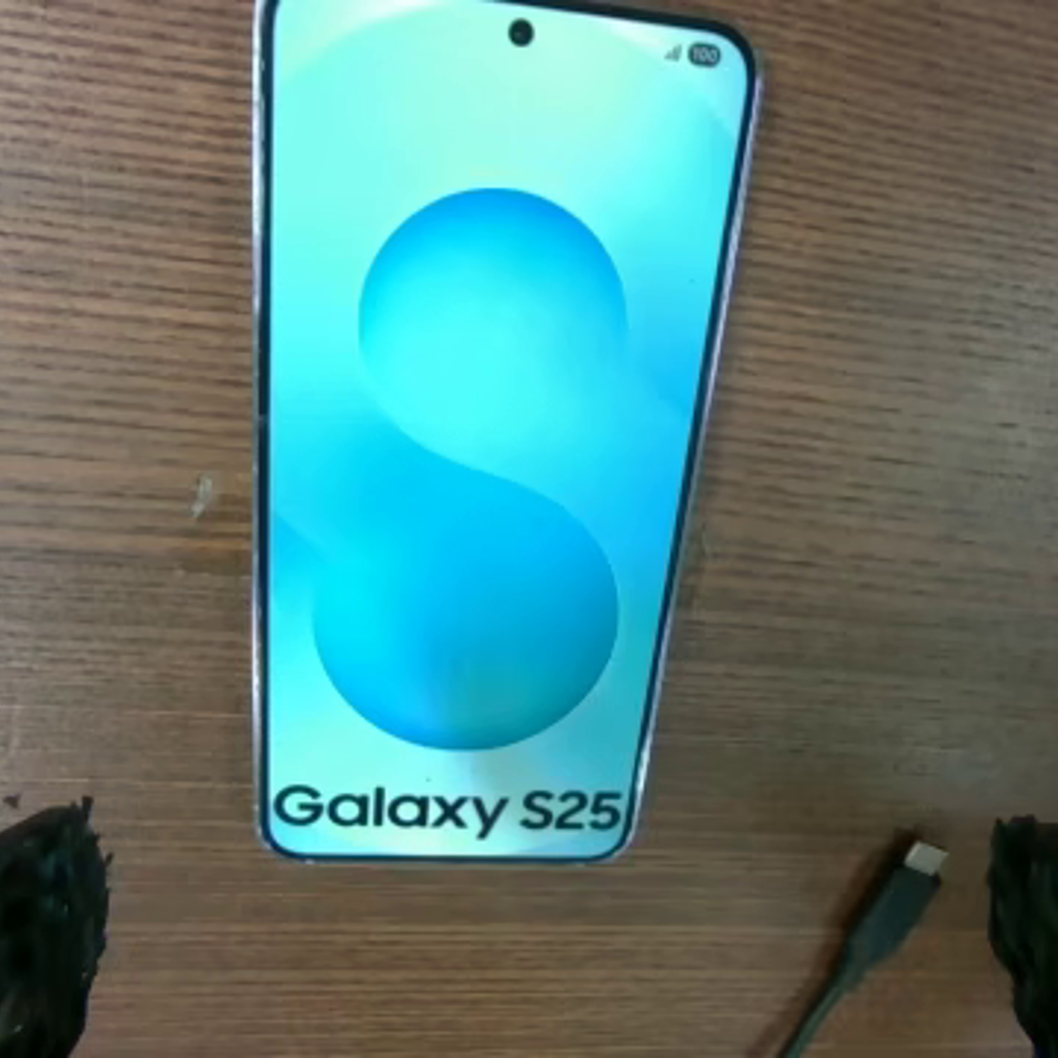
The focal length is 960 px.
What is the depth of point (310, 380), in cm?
14.4
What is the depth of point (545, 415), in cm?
15.0
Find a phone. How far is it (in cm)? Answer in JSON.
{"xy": [501, 171], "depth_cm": 13.6}
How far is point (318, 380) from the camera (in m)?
0.144
